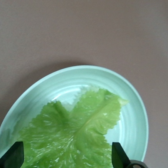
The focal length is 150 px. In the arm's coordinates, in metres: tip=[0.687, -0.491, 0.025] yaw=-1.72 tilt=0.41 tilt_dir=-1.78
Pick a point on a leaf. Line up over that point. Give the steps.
Leaf: at (72, 144)
Where the gripper would land: (64, 146)
Gap right in the image ≈ 0.010 m
Gap up in the image ≈ 0.000 m
Image right, in the arm's axes = (cos(yaw), sin(yaw)) = (cos(-1.72), sin(-1.72)) = (-0.149, -0.989)
Image up, in the arm's axes = (-sin(yaw), cos(yaw)) = (0.989, -0.149)
Move = gap right · image right + gap up · image up = 0.010 · (-0.149, -0.989) + 0.000 · (0.989, -0.149) = (-0.001, -0.010) m
New position = tip + move = (0.687, -0.491) + (-0.001, -0.010) = (0.686, -0.501) m
Distance to move = √((-0.001)² + (-0.010)²) = 0.010 m
Lined up before the move (within 0.02 m)? 0.010 < 0.02, so yes
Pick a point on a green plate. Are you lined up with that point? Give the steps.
Green plate: at (133, 123)
Where the gripper would land: (64, 146)
Gap right in the image ≈ 0.105 m
Gap up in the image ≈ 0.012 m
Image right, in the arm's axes = (cos(yaw), sin(yaw)) = (cos(-1.72), sin(-1.72)) = (-0.149, -0.989)
Image up, in the arm's axes = (-sin(yaw), cos(yaw)) = (0.989, -0.149)
Move = gap right · image right + gap up · image up = 0.105 · (-0.149, -0.989) + 0.012 · (0.989, -0.149) = (-0.004, -0.106) m
New position = tip + move = (0.687, -0.491) + (-0.004, -0.106) = (0.683, -0.597) m
Distance to move = √((-0.004)² + (-0.106)²) = 0.106 m
Lined up (within 0.02 m)? 0.106 ≥ 0.02, so no
